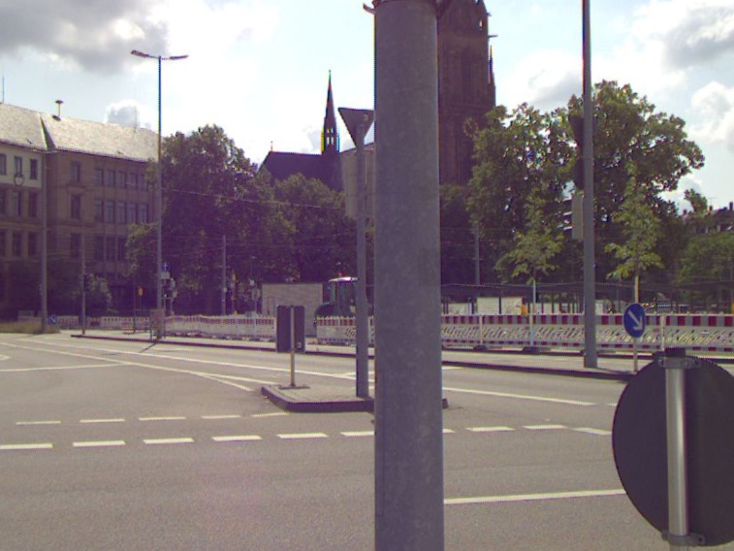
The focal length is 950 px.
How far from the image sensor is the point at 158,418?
10.2m

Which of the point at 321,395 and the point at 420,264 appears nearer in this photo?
the point at 420,264

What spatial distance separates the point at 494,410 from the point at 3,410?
5.86 meters

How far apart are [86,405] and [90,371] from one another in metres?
8.12

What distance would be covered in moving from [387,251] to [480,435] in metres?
7.14

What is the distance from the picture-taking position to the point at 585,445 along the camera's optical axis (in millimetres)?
8846

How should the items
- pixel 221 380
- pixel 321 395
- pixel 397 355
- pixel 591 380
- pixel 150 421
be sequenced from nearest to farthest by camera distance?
pixel 397 355, pixel 150 421, pixel 321 395, pixel 591 380, pixel 221 380

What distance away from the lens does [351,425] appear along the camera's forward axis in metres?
10.0

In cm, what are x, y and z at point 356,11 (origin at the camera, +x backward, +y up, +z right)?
(-278, 74, -4)

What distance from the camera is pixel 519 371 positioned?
17403 mm

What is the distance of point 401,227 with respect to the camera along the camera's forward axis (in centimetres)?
276

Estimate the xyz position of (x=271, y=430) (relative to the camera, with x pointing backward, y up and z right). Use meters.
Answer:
(-9.85, -1.54, -1.00)

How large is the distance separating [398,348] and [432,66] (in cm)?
78

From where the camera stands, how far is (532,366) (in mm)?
18391

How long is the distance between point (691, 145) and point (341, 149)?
7579 centimetres

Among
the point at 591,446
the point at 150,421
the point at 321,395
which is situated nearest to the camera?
the point at 591,446

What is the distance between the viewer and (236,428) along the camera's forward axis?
9.57m

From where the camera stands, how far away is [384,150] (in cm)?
274

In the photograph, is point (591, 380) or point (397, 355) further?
point (591, 380)

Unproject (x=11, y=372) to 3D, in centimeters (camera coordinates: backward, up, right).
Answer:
(-1925, -197, -744)

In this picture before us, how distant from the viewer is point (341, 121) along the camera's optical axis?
12.8m

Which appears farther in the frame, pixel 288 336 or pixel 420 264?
pixel 288 336

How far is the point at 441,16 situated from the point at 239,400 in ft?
34.1
